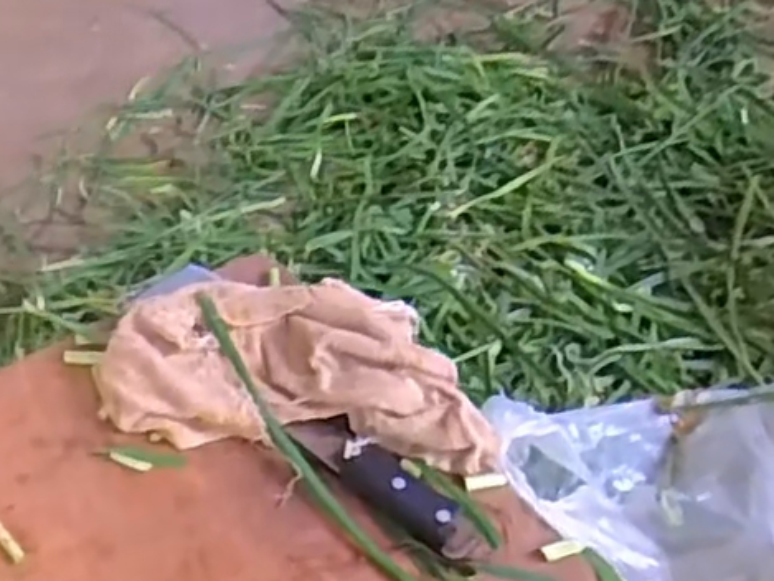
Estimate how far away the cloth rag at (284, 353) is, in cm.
63.4
